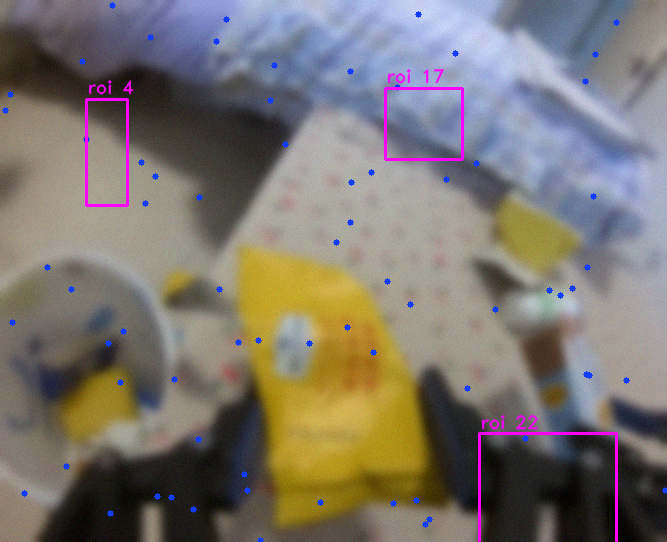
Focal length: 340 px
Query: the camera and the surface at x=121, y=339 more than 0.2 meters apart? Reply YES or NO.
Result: YES.
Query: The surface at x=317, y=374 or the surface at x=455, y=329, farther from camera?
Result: The surface at x=455, y=329, it's more distant.
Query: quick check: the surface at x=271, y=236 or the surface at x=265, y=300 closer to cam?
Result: The surface at x=265, y=300.
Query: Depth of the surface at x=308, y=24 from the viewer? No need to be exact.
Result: Maybe 0.35 meters.
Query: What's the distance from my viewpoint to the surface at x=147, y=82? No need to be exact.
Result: The depth is 0.85 meters.
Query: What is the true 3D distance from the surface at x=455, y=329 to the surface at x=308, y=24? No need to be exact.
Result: ~0.40 meters
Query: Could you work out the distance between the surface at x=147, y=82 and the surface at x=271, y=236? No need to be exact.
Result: It's about 1.01 meters.
